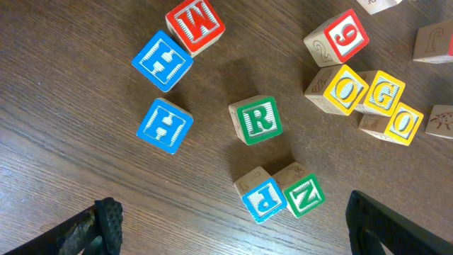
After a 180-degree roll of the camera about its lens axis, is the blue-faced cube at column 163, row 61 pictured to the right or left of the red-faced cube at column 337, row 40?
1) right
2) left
1) right
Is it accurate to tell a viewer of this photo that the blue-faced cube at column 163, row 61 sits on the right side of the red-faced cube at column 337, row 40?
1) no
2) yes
1) no
